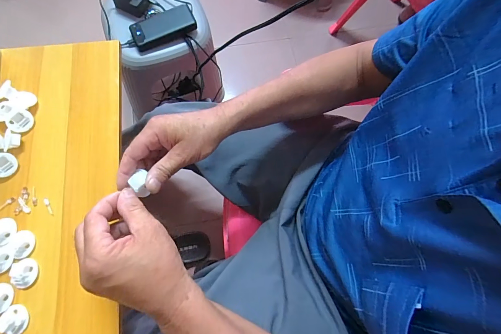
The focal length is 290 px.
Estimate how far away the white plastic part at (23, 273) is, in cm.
36.1
